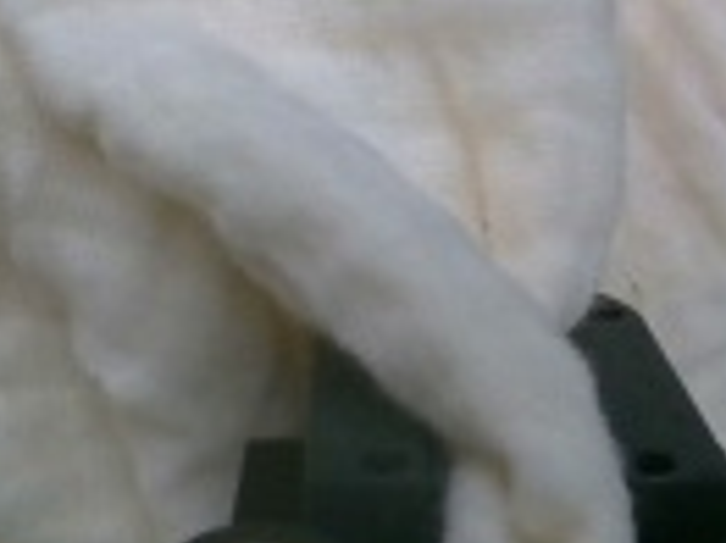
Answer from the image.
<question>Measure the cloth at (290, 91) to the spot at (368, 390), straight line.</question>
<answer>2.5 centimeters.</answer>
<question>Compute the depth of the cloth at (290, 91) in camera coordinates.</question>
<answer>9.5 centimeters.</answer>
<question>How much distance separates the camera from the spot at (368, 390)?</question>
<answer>8.6 centimeters.</answer>
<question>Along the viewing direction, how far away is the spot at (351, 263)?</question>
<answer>8.6 centimeters.</answer>
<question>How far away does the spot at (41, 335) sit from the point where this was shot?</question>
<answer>9.1 centimeters.</answer>
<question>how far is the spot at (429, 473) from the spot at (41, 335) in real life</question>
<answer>3.3 centimeters.</answer>
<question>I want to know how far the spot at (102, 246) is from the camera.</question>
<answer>9.0 centimeters.</answer>
